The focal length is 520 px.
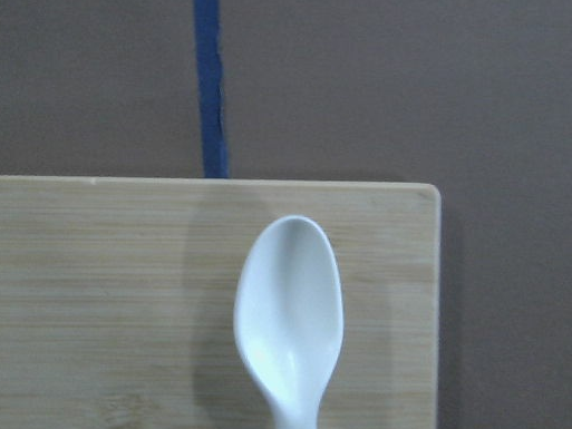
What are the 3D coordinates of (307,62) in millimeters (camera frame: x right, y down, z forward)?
(8, -57, 196)

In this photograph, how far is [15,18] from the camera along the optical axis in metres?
0.188

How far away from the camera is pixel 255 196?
0.584 feet

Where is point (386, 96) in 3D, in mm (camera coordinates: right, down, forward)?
(38, -45, 198)

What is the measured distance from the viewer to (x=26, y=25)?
0.618 ft

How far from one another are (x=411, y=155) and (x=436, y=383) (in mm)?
82

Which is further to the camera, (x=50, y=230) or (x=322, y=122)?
(x=322, y=122)

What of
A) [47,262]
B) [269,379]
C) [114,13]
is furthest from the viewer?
[114,13]

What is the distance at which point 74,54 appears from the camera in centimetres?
18.9

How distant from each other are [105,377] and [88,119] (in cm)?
9.2

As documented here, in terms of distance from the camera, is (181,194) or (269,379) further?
(181,194)

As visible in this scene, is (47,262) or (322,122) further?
(322,122)

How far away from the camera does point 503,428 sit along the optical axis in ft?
0.648

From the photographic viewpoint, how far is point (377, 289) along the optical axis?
18.0 cm

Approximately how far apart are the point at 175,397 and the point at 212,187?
2.81 inches

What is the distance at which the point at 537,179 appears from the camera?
202mm

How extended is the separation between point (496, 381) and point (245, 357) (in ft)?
0.339

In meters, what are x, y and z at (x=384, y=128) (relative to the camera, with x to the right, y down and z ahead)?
(0.037, -0.032, 0.198)

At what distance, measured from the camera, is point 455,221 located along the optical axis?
7.82 inches

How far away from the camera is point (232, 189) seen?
6.99 inches

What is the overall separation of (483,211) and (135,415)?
0.474 feet

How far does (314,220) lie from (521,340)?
92 millimetres

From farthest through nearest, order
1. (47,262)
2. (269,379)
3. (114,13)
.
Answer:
1. (114,13)
2. (47,262)
3. (269,379)
